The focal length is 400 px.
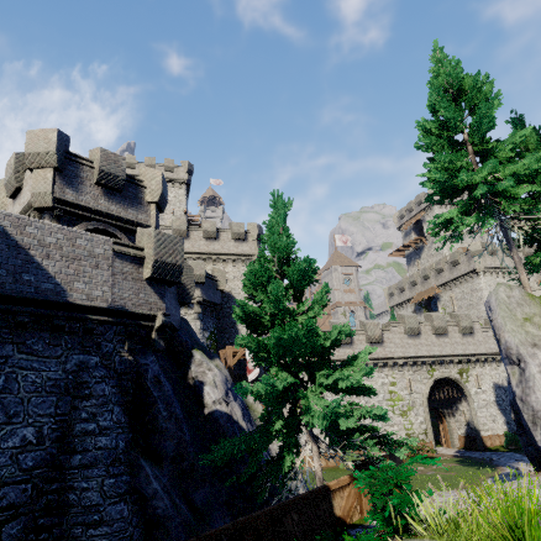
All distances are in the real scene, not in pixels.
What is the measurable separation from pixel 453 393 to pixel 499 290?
2530cm

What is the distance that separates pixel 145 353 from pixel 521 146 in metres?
21.5

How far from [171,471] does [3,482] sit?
14.8 ft

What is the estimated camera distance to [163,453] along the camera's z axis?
1203 centimetres

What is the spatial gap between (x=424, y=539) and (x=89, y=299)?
11.3 m

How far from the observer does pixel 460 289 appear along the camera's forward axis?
55306 mm

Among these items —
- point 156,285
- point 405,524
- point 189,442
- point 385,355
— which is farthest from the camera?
point 385,355

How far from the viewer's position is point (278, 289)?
12.0 m

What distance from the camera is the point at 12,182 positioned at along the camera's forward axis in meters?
18.5

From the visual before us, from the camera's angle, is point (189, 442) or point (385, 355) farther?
point (385, 355)

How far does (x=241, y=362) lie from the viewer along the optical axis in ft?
122

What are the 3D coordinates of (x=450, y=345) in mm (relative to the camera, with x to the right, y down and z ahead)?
(16714, 7102, 37109)

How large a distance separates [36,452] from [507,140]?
69.8ft

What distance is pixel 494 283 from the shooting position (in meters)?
52.2

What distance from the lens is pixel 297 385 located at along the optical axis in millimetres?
12199

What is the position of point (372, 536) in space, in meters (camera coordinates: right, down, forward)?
(1.56, 4.09, 5.82)

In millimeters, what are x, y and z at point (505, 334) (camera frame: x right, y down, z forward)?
(7960, 2209, 13594)

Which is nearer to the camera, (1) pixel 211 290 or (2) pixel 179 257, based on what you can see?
(2) pixel 179 257

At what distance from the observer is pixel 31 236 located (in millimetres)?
11834

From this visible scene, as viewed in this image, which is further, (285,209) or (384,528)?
(285,209)

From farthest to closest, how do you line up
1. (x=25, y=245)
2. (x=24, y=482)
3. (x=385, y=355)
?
(x=385, y=355) > (x=25, y=245) > (x=24, y=482)

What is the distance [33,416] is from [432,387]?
36.2m

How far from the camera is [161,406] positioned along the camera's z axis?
42.2 feet
